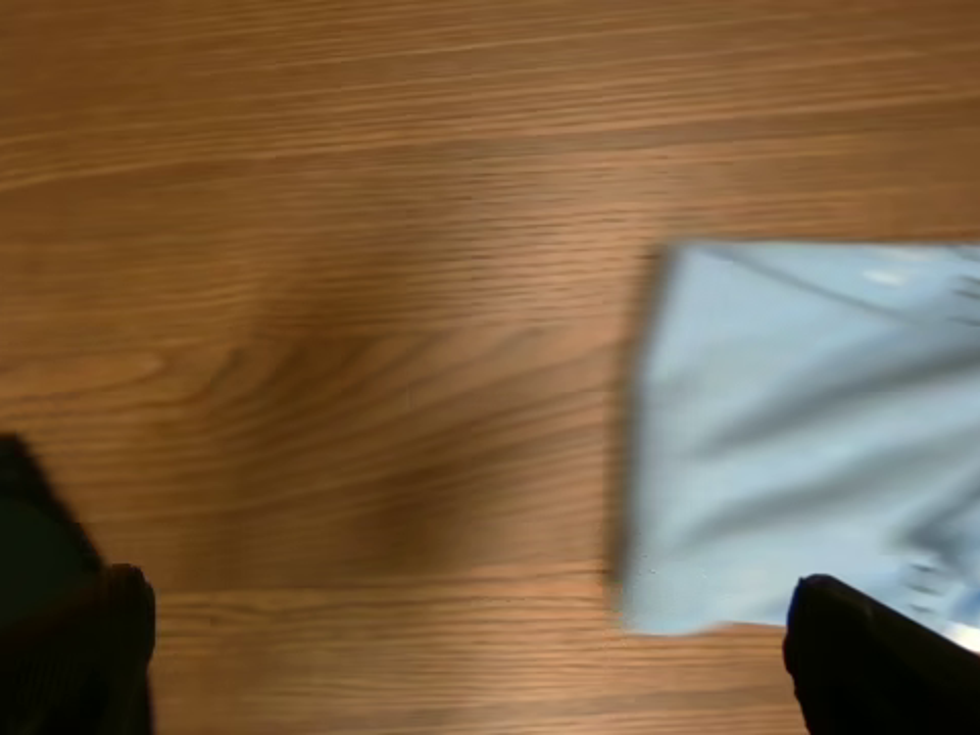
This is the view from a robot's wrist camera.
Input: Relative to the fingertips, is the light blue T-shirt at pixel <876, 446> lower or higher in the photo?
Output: Higher.
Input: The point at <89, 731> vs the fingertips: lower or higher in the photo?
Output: Lower.
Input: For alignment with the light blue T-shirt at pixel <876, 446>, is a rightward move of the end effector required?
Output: Yes.
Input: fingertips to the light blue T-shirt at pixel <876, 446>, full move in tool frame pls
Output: 0.195 m right, then 0.102 m down, then 0.200 m forward.
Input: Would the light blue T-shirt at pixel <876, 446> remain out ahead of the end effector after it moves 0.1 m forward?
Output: Yes.
